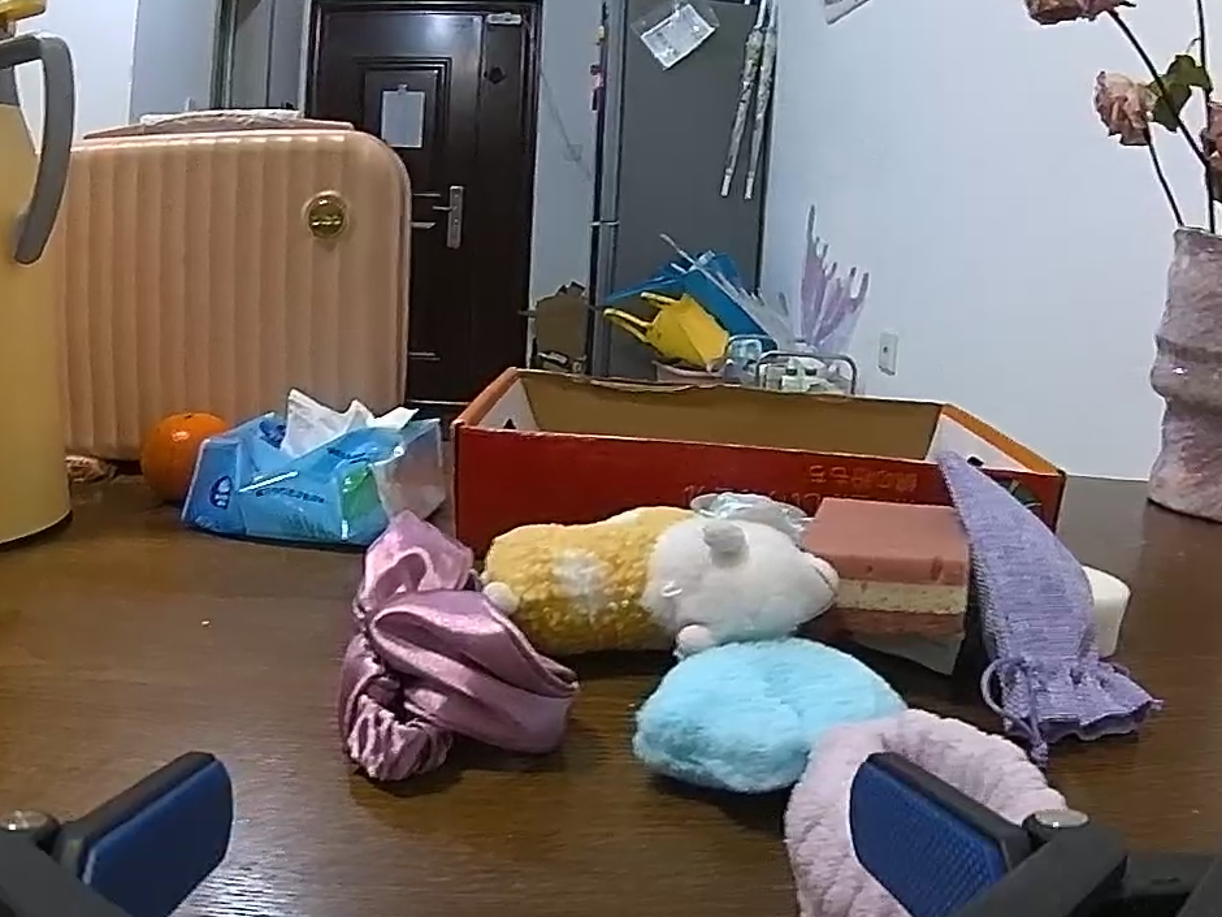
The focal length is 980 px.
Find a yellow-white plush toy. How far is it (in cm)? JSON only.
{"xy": [654, 578], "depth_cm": 36.3}
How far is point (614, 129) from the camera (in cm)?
300.8
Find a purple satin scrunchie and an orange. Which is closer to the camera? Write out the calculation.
Purple satin scrunchie: pixel (440, 670), depth ≈ 30.7 cm
Orange: pixel (182, 448), depth ≈ 57.1 cm
Compare the depths: 30.7 < 57.1
Answer: purple satin scrunchie
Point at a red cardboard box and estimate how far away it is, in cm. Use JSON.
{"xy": [679, 462], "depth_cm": 48.3}
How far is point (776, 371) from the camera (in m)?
2.177
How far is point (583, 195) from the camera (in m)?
4.638
